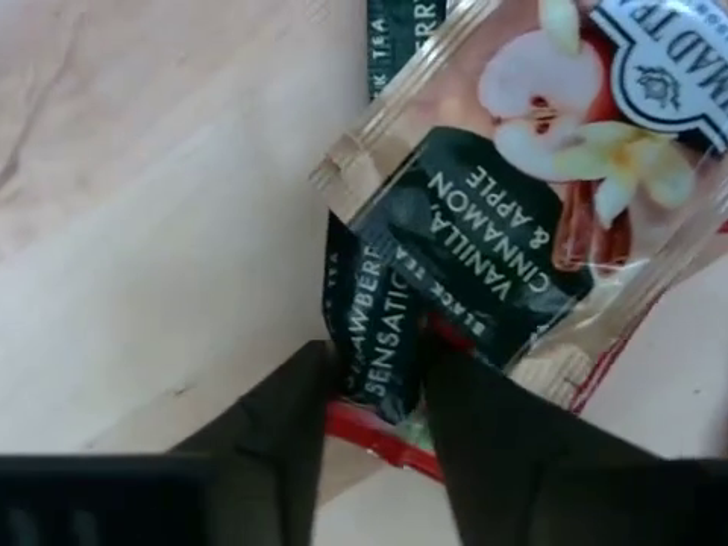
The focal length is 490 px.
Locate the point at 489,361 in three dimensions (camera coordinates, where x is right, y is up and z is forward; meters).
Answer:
(0.023, -0.016, 0.092)

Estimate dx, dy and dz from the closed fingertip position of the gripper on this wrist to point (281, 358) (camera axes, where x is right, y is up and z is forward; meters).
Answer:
(-0.021, 0.002, -0.004)

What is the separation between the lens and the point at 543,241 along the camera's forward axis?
0.282ft

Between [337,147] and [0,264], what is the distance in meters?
0.08

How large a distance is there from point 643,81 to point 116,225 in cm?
10.0

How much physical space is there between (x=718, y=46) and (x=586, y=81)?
0.02 m

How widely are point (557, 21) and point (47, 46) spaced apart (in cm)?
9.4

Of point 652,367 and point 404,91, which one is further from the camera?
point 652,367

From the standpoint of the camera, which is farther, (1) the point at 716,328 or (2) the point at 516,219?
(1) the point at 716,328

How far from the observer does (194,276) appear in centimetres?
10.2

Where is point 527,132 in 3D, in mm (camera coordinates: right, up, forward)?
(27, 23, 82)

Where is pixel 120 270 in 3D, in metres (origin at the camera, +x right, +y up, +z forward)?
(-0.052, 0.000, 0.101)

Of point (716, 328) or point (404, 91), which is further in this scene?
point (716, 328)

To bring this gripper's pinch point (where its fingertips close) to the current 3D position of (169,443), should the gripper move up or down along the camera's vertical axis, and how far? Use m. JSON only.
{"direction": "down", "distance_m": 0.019}

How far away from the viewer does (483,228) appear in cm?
8.5

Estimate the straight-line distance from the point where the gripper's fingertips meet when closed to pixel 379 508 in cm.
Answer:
3.4

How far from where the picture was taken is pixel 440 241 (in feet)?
0.28

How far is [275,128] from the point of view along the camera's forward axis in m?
0.10

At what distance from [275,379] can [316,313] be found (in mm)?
24

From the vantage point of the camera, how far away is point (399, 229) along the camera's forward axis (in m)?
0.09

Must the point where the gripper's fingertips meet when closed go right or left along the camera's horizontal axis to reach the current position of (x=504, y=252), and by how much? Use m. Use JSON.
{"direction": "right", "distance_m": 0.021}

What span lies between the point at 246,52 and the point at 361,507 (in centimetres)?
10.1

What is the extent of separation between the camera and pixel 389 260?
8.7 cm

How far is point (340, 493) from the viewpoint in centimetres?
11.1

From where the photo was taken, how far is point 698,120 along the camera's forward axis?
0.08 metres
